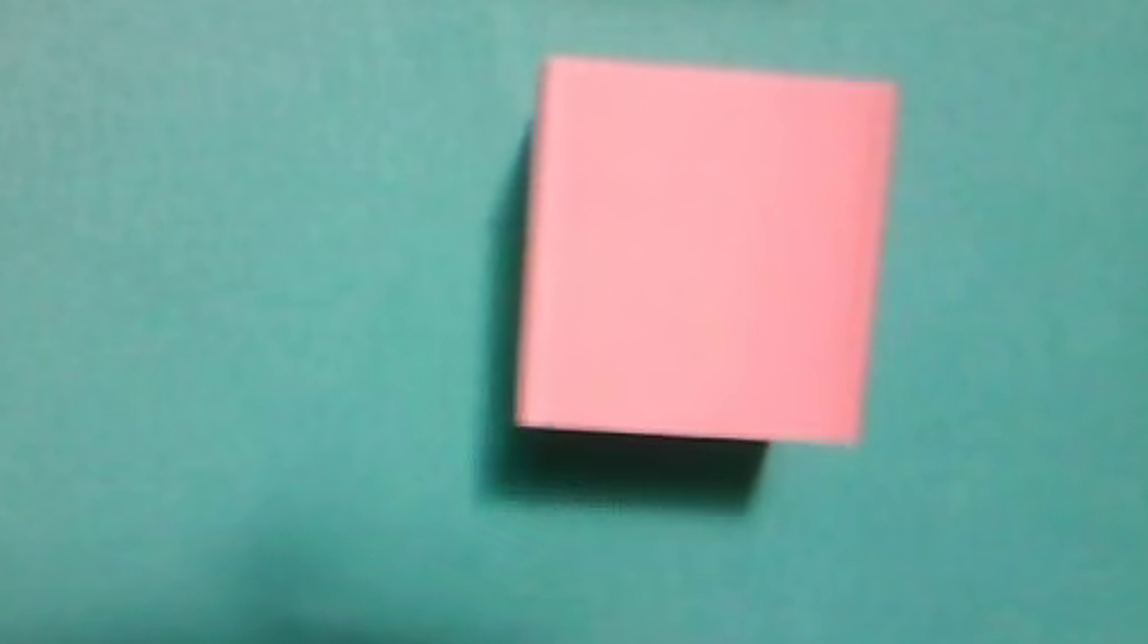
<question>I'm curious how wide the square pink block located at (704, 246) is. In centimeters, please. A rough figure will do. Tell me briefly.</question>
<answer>Measured across, the square pink block located at (704, 246) comes to 3 centimeters.</answer>
